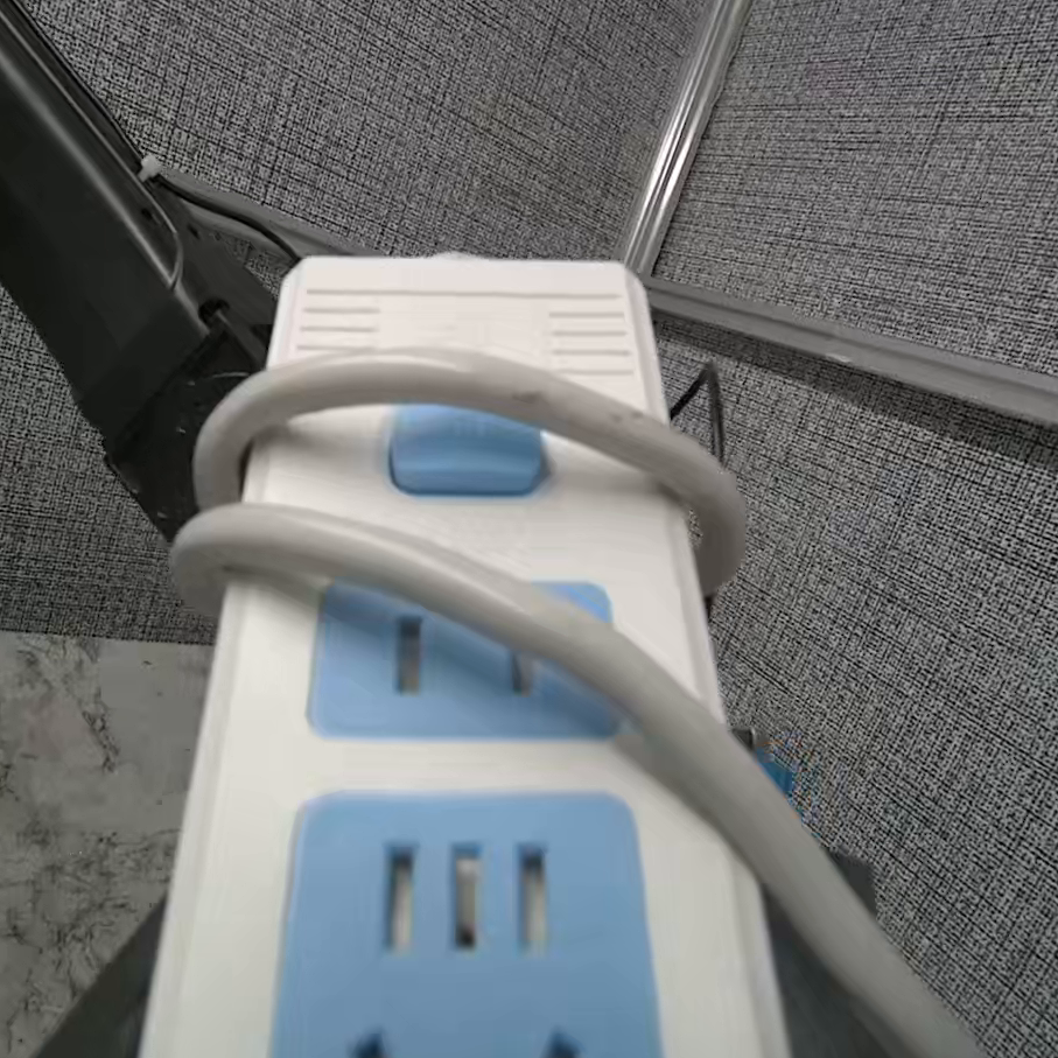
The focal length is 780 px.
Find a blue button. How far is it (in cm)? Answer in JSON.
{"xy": [466, 450], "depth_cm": 10.6}
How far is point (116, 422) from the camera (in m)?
0.230
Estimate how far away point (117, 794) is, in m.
0.579
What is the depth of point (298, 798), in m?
0.081
